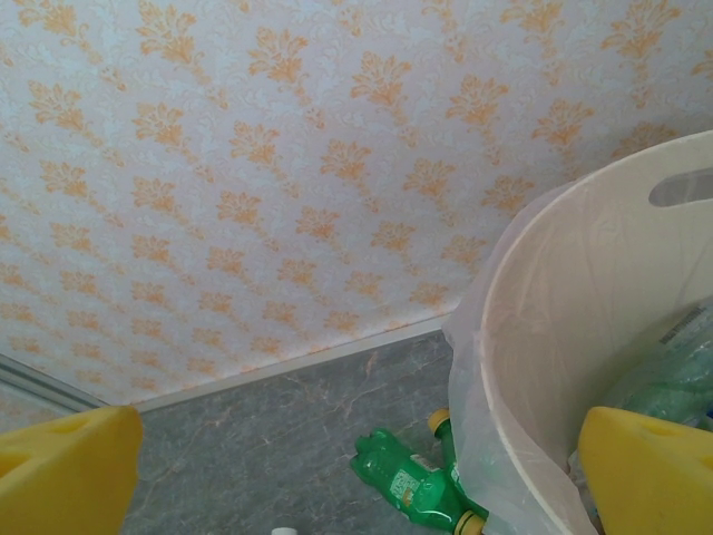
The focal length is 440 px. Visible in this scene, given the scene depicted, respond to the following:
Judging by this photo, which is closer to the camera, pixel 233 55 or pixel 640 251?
pixel 640 251

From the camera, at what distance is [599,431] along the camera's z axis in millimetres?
87

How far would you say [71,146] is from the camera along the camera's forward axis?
0.45 metres

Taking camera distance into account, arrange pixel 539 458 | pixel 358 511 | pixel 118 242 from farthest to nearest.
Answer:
pixel 118 242 → pixel 358 511 → pixel 539 458

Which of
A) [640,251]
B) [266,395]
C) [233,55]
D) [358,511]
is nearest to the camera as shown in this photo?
[640,251]

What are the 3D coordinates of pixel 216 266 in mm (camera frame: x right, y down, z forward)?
(-193, 4, 583)

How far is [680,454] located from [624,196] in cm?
26.3

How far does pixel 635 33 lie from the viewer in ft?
1.21

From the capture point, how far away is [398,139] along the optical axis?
1.457 ft

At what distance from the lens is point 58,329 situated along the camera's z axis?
0.69 meters

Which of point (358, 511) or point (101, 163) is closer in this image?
point (101, 163)

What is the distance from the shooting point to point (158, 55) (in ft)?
1.25

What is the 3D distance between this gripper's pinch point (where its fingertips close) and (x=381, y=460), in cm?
43.0

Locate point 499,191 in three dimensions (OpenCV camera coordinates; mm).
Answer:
(157, -82, 492)

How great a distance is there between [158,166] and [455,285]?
0.40m

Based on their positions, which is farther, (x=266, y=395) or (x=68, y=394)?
(x=68, y=394)

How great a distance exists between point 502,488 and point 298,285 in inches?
17.42

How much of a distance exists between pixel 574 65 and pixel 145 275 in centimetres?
56.6

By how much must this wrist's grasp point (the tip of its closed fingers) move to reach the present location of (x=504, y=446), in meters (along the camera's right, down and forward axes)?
(0.067, 0.050, 0.109)

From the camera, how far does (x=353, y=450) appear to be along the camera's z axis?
22.31 inches

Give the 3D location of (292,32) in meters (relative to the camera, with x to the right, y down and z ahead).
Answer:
(-0.058, -0.197, 0.369)

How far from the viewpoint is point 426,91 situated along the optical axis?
407 millimetres

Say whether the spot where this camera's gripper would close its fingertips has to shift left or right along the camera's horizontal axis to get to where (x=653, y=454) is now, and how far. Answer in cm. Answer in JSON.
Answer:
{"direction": "right", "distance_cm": 4.8}

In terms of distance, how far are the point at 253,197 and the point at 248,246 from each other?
3.16 inches

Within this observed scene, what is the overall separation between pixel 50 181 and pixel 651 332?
2.058 feet

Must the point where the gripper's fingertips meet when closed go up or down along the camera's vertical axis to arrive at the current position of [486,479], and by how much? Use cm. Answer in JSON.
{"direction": "down", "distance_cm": 7.1}

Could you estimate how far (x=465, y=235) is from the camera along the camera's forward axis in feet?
1.77
